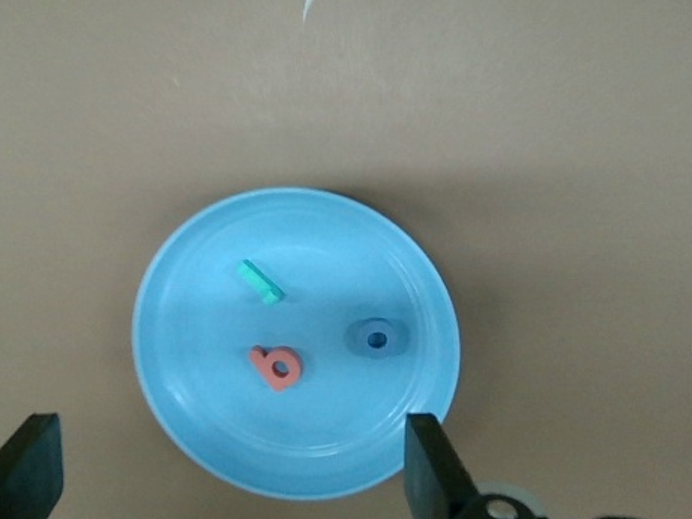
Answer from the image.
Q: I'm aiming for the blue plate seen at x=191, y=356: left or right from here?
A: Left.
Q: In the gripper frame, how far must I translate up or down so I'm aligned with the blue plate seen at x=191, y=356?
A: Down 0.052 metres.
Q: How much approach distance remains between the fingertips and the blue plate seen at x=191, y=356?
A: Roughly 0.205 metres.
